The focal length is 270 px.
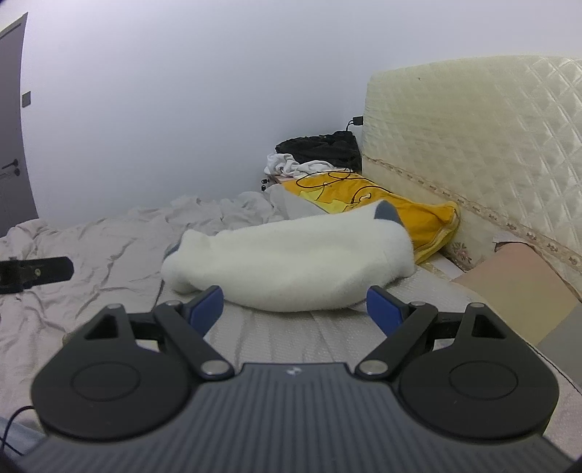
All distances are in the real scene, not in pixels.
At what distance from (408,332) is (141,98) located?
1.553 meters

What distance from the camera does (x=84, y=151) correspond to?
1151mm

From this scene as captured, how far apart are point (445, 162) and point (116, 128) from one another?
1525 millimetres

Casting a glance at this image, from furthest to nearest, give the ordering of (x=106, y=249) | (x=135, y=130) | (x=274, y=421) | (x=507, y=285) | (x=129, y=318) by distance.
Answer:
(x=135, y=130) > (x=106, y=249) > (x=507, y=285) > (x=129, y=318) > (x=274, y=421)

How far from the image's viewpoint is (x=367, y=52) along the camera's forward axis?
1152mm

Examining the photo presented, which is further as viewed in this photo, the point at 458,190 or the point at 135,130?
the point at 135,130

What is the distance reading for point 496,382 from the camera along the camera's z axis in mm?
42

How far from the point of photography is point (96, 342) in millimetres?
55

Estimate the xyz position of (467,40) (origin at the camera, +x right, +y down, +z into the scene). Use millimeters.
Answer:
(547, -600, 571)

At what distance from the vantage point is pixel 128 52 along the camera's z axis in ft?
3.367

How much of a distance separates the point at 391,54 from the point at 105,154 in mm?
1546

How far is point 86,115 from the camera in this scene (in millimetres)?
1081

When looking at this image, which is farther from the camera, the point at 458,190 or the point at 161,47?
the point at 161,47

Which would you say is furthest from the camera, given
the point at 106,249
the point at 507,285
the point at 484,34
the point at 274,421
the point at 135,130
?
the point at 135,130

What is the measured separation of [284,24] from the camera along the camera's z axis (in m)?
1.159

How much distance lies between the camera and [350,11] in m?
1.135

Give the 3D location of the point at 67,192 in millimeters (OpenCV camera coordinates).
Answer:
(-1375, -226, 1194)

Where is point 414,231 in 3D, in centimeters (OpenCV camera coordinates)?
(26.8, 0.5, 57.4)

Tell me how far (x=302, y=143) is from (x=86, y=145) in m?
1.236

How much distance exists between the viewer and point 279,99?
1.337 meters

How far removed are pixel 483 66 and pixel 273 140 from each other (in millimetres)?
1119

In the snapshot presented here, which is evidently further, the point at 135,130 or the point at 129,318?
the point at 135,130

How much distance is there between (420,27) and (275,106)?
0.849 meters
